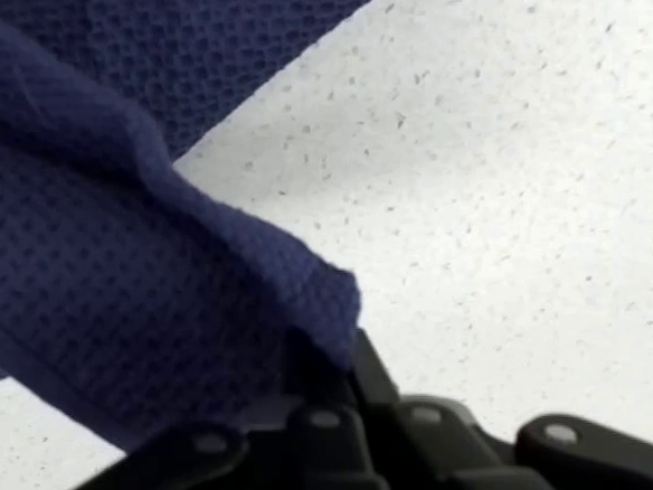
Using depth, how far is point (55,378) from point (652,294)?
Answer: ~29.7 centimetres
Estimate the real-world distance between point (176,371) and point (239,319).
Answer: Best guess: 1.7 centimetres.
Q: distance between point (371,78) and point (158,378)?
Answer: Approximately 13.7 centimetres.
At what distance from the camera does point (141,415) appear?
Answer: Approximately 16.2 centimetres.
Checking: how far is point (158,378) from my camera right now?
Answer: About 16.3 centimetres from the camera.
